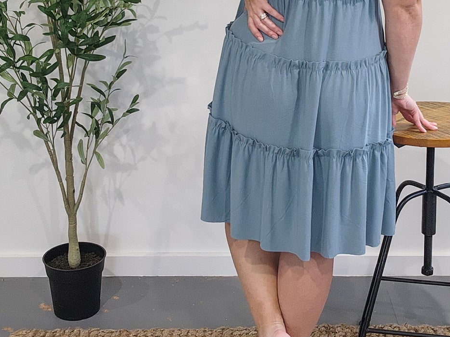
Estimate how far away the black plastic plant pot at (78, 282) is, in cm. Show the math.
Opposite edges: (78, 242), (78, 319)
Real size ≈ 25.6 cm
Size in pixels = 319 - 242 = 77 px
Focal length ≈ 720 px
Depth = focal length * real size / size in pixels = 720 * 25.6 / 77 = 239.4 cm
